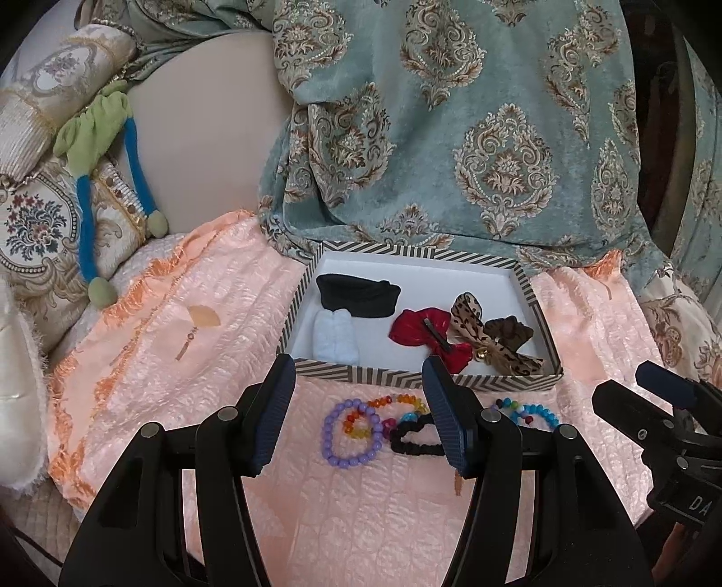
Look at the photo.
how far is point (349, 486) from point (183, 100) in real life about 79.4 cm
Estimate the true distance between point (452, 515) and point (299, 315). about 28.9 cm
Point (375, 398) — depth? about 28.1 cm
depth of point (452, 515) about 17.7 cm
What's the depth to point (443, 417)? about 8.6 cm
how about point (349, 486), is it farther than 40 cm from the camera no
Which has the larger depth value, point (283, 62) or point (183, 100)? point (183, 100)
